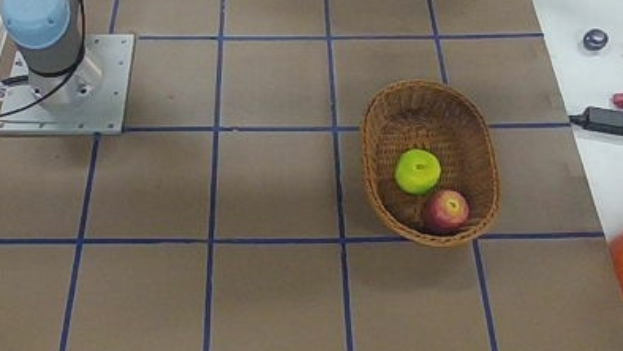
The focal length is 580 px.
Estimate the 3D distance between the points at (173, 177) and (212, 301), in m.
0.258
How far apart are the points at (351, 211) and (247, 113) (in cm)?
29.8
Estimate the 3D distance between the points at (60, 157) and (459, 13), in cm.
92.7
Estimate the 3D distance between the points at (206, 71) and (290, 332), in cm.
57.8
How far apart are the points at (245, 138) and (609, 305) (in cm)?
71.8
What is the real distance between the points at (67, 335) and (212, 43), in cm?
67.2
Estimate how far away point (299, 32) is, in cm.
130.8
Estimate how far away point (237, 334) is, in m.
0.982
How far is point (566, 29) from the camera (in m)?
1.407
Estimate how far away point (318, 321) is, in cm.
99.3
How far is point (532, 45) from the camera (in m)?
1.290
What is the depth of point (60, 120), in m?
1.180
